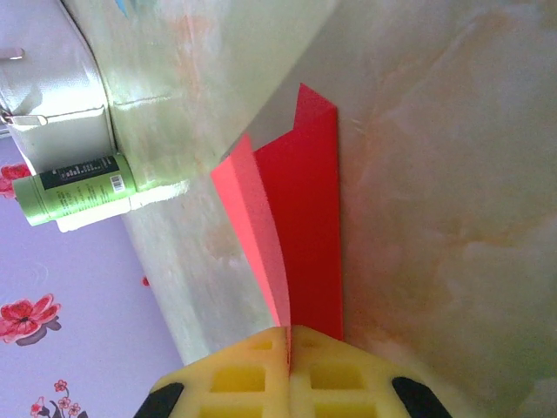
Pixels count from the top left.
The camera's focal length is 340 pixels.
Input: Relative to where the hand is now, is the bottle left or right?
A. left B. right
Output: A
